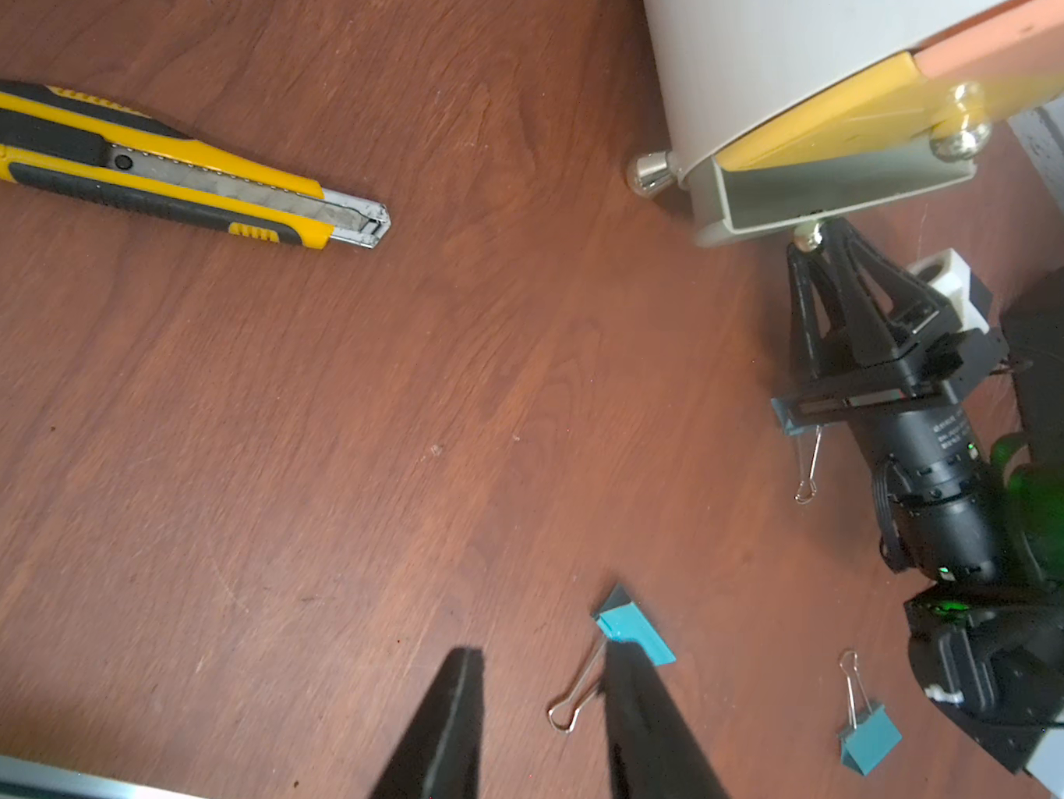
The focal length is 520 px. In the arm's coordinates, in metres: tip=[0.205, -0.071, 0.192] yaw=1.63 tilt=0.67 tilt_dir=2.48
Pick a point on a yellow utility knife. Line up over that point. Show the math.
Yellow utility knife: pixel (58, 140)
Going straight down, the gripper lands at: (379, 478)
Error right in the picture ≈ -0.117 m
Error up in the picture ≈ 0.128 m
Picture right, in the arm's axes = (cos(yaw), sin(yaw)) = (cos(1.63), sin(1.63)) = (-0.059, 0.998)
Picture up, in the arm's axes = (-sin(yaw), cos(yaw)) = (-0.998, -0.059)
Move = error right × picture right + error up × picture up = -0.117 × (-0.059, 0.998) + 0.128 × (-0.998, -0.059) = (-0.121, -0.124) m
New position = tip + move = (0.205, -0.071) + (-0.121, -0.124) = (0.084, -0.195) m
Distance to move = √((-0.121)² + (-0.124)²) = 0.173 m
Already lined up (within 0.02 m)? 0.173 ≥ 0.02, so no
